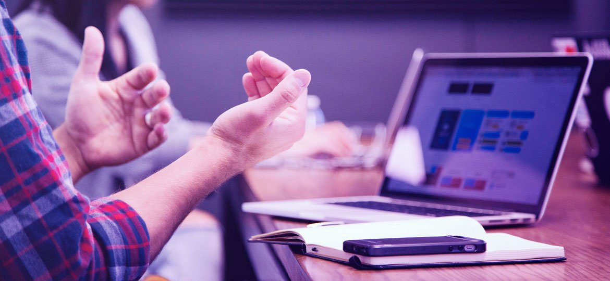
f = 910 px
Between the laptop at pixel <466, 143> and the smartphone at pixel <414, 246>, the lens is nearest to the smartphone.
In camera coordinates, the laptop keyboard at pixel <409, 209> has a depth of 97.0 centimeters.
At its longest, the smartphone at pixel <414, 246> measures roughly 11.7 centimeters.
